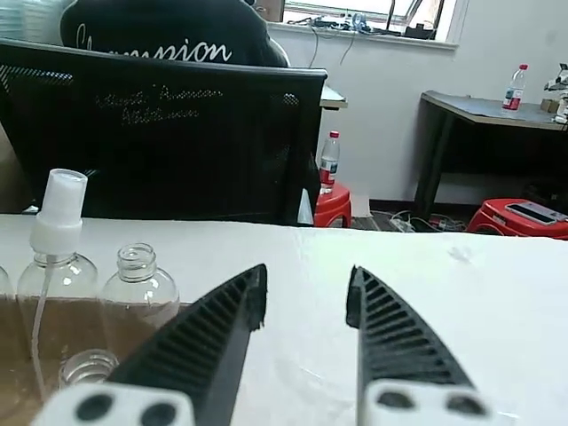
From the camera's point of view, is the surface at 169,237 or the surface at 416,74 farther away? the surface at 416,74
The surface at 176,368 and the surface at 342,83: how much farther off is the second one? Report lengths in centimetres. 199.7 centimetres
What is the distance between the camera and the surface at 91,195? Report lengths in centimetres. 60.6 centimetres
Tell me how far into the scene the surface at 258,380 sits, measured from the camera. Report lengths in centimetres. 29.8 centimetres
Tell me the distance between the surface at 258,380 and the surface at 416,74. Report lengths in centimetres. 211.0 centimetres
